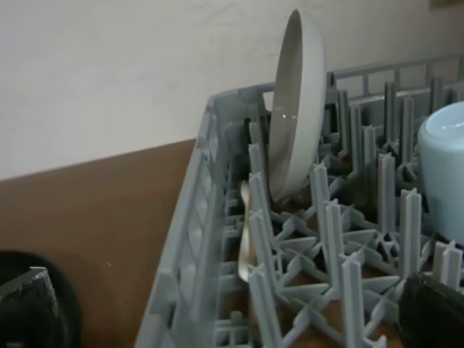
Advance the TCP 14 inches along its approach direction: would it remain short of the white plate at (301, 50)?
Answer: No
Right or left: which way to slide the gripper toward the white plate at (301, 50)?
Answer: Right
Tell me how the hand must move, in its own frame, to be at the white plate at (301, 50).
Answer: Right: 2.3 inches, up: 1.0 inches, forward: 9.2 inches
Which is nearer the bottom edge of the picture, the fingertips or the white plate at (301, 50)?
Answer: The fingertips
